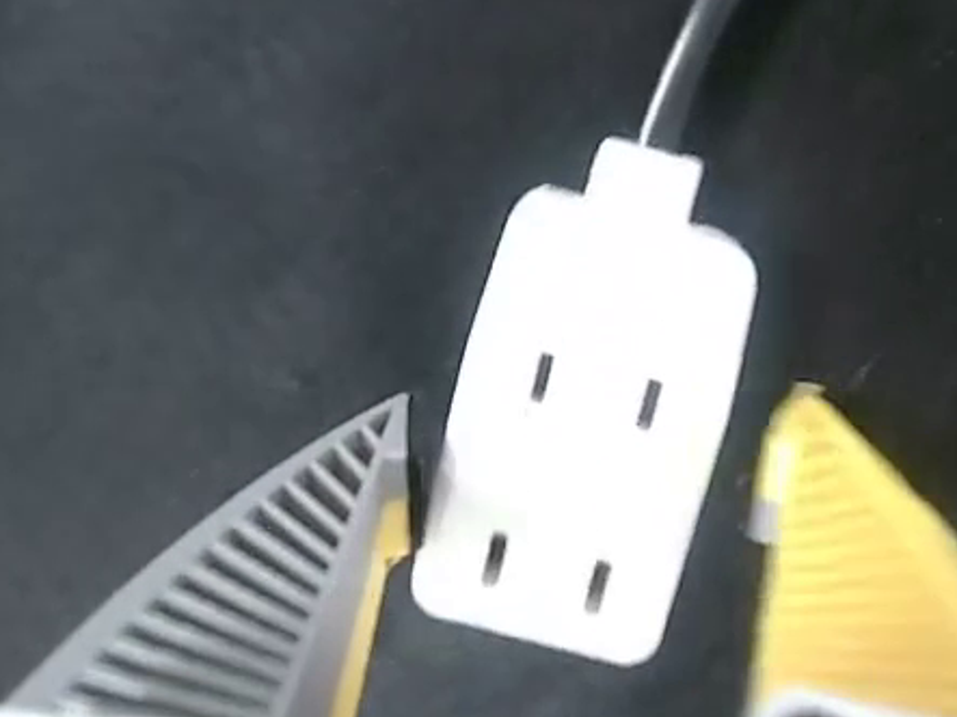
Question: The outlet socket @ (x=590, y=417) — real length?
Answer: 5.6 centimeters

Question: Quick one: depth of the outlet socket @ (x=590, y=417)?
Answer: 10.6 centimeters

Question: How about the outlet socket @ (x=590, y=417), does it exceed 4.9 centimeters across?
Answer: Nope

